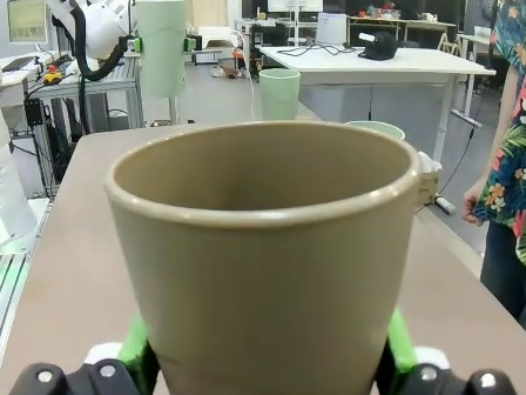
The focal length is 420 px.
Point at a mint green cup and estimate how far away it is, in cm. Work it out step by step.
Pixel: (278, 82)
Edges: (261, 94), (298, 94)
Apparent size = 298 - 261 = 37 px
True size: about 7.9 cm
Depth = focal length * true size / apparent size = 420 * 7.9 / 37 = 89.7 cm
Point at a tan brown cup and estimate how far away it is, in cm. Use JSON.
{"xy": [265, 231], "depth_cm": 6.6}
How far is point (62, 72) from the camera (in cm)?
236.9
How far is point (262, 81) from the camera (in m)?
0.857
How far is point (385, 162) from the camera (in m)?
0.105
